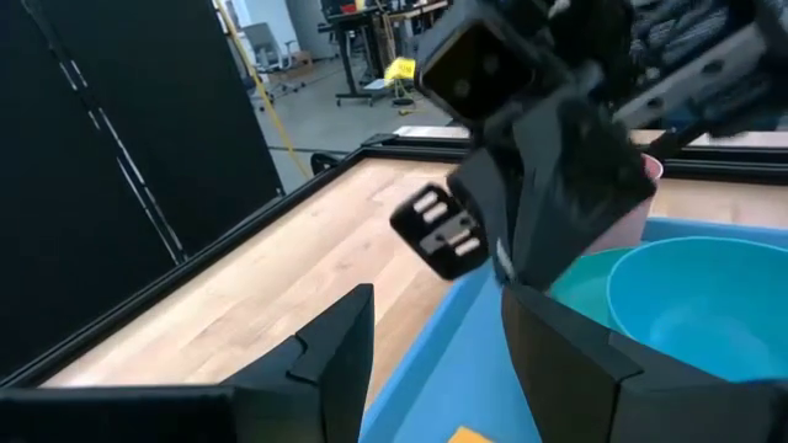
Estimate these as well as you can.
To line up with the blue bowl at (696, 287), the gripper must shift right.
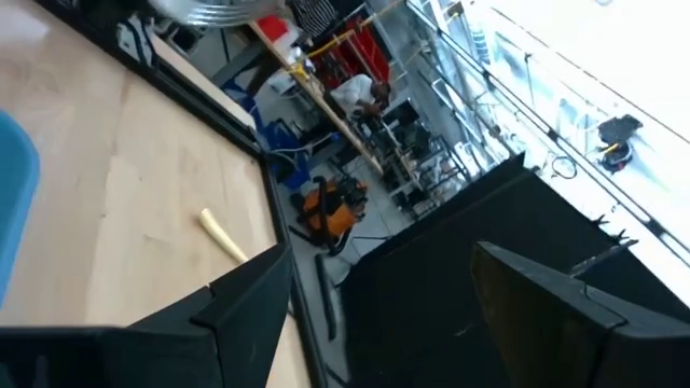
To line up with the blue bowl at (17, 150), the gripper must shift left.
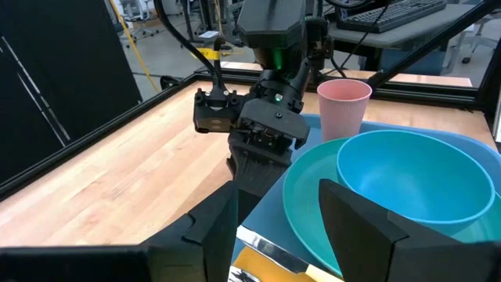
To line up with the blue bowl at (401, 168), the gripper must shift right.
